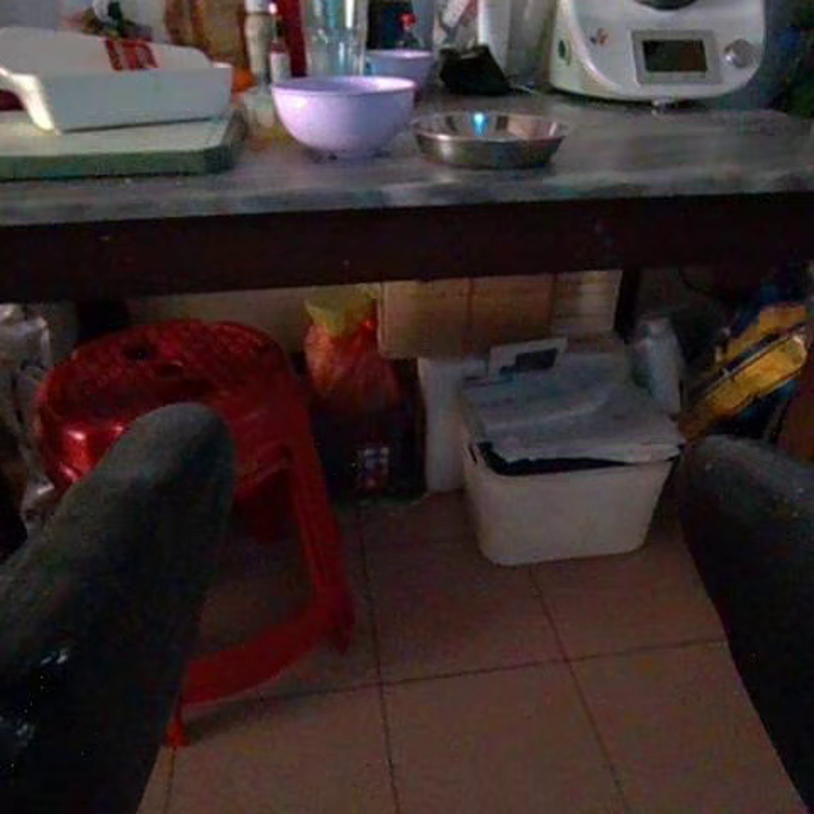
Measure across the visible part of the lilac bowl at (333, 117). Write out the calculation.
Physical span ≈ 12.2 cm
Edge pixels: (278, 117), (409, 117)
Span in the image = 409 - 278 = 131 px
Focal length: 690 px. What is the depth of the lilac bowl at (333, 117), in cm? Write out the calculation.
Distance = focal length * physical span / span in the image = 690 * 12.2 / 131 = 64.3 cm
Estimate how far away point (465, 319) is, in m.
1.16
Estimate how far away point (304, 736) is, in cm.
92.0
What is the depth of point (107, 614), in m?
0.06
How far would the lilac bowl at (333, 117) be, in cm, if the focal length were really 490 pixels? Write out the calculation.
Distance = focal length * physical span / span in the image = 490 * 12.2 / 131 = 45.6 cm
